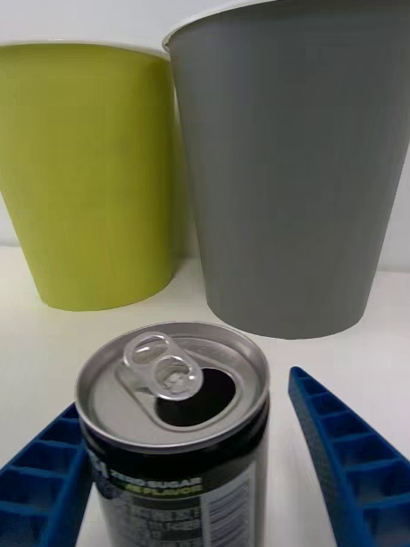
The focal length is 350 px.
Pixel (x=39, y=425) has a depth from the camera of 214 millimeters.
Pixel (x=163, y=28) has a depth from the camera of 393 millimeters.
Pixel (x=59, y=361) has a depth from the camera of 277 millimeters.
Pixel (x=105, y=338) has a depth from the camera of 306 millimeters.
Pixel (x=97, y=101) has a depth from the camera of 273 millimeters.
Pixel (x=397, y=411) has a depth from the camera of 213 millimeters.
